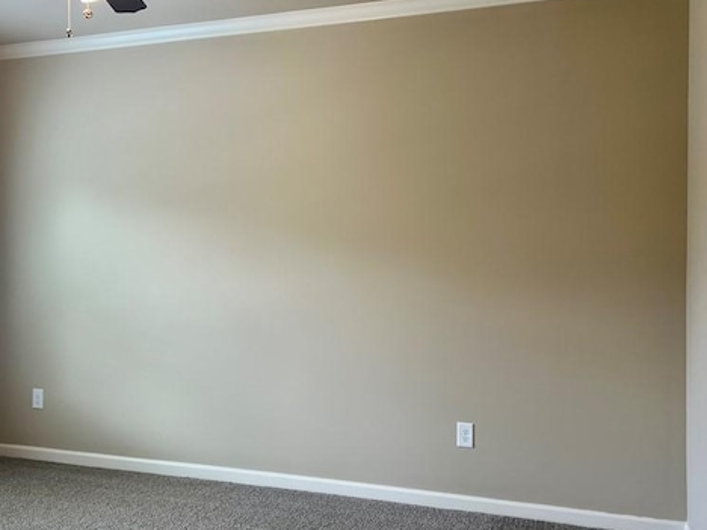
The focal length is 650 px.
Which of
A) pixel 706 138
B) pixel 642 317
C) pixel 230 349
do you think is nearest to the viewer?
pixel 706 138

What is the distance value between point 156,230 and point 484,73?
6.68 feet

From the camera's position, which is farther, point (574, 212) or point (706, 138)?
point (574, 212)

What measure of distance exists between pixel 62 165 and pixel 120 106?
54 cm

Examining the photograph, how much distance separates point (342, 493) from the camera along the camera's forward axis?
11.5ft

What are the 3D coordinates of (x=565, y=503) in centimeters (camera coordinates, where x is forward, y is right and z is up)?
(318, 102, -115)

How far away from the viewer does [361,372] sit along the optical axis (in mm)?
3479

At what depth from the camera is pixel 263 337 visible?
11.9ft

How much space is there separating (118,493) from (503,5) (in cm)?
322

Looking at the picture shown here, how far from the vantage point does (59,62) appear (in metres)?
3.99

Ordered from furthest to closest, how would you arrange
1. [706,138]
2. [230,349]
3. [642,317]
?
[230,349] → [642,317] → [706,138]

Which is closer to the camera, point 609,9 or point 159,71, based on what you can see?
point 609,9

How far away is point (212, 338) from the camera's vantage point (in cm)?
374

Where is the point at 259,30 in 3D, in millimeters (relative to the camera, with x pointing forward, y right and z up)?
(3603, -524, 1297)

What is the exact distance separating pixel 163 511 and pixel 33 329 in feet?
5.21

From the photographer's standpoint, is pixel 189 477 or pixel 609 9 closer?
pixel 609 9

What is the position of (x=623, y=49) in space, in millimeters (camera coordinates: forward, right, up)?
(3065, 1247, 1000)

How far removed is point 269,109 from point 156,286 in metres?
1.23

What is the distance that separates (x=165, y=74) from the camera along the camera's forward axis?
3.79 metres

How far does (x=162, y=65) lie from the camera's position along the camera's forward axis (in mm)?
3795

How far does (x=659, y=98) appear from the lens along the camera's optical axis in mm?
3014

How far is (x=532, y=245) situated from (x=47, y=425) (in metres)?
3.12

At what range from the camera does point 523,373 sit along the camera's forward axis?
323 cm
